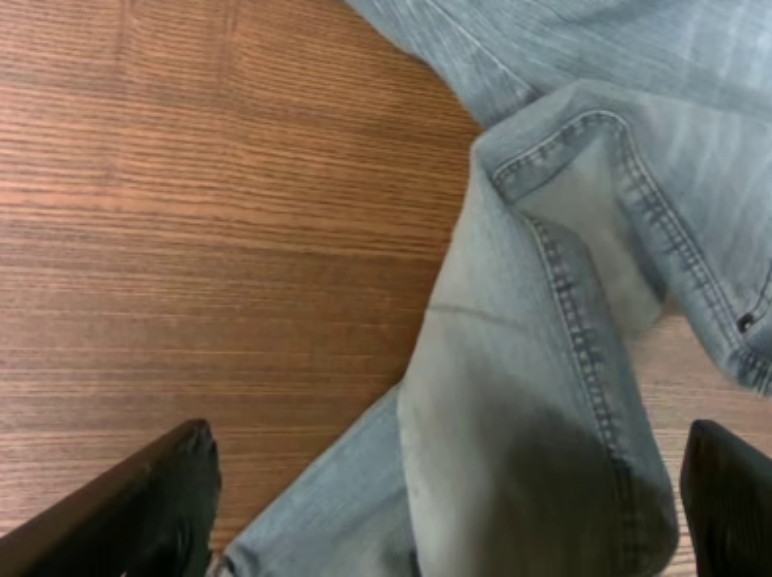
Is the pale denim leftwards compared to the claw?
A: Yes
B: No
B
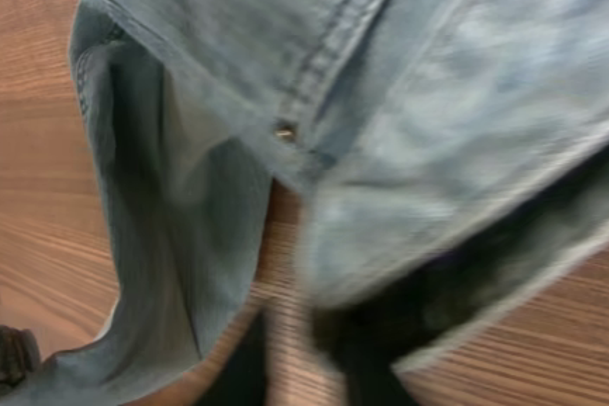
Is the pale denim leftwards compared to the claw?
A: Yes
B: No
B
